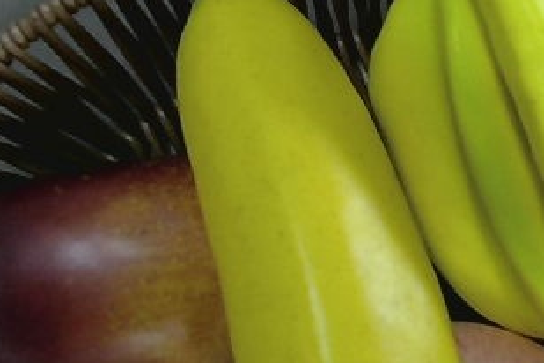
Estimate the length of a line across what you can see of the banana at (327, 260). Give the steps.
Actual span ~ 4.3 cm
Opposite edges: (220, 281), (424, 241)
Apparent span = sqrt((424 - 220)**2 + (281 - 241)**2) = 208 px
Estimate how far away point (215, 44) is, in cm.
17.7
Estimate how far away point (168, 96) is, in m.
0.24
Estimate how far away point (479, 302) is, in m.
0.19
